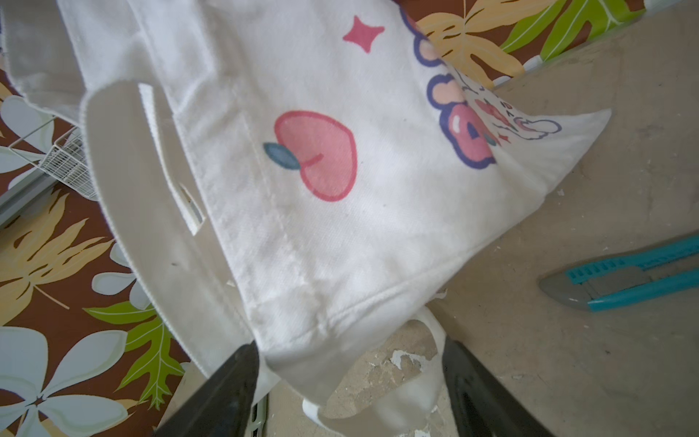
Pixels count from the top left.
Looking at this photo, is the spot at (326, 85) or the spot at (620, 236) farther from where the picture was taken?
The spot at (620, 236).

I'd like the distance from the camera to the teal knife at pixel (623, 279).
17.6 centimeters.

Please estimate how far the spot at (261, 140) lies from the teal knife at pixel (623, 279).
25.7 centimeters.

What's the camera's distance to the spot at (261, 140)?
10.5 centimeters.

Roughly how much farther back than the spot at (192, 36) is the spot at (602, 97)?
17.3 centimeters.

